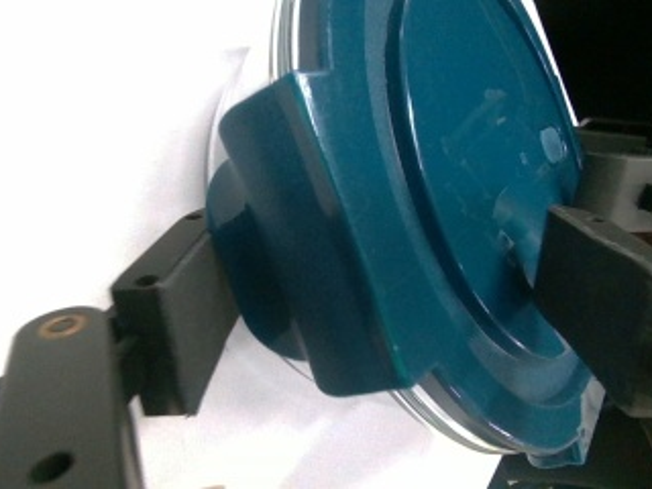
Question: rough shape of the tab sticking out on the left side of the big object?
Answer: Roughly rectangular, rounded corners

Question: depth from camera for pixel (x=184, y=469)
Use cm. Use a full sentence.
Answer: Measured from the camera, pixel (x=184, y=469) is 10.8 centimeters away.

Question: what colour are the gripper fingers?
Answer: They're black or very dark grey.

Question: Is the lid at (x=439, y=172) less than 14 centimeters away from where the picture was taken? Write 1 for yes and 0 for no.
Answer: 1

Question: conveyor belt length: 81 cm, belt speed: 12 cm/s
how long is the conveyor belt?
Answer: The conveyor belt is 81 cm long.

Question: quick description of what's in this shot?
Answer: A close-up of a glossy teal lid with a clear rim between dark gripper fingers, over a white surface.

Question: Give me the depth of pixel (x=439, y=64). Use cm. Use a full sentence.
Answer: The depth of pixel (x=439, y=64) is 8.6 centimeters.

